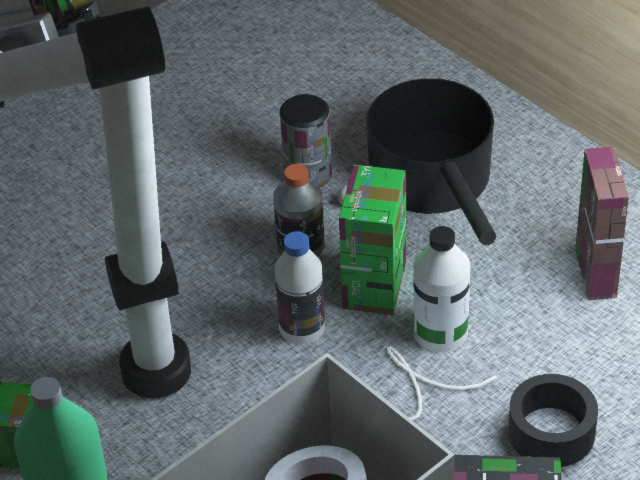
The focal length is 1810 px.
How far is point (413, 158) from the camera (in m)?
2.49
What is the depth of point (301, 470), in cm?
201.9
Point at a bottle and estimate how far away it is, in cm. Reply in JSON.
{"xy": [441, 293], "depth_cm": 217.5}
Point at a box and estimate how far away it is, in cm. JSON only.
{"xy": [373, 239], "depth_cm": 220.5}
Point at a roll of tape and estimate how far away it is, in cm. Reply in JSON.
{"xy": [558, 398], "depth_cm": 216.8}
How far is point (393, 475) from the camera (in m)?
2.06
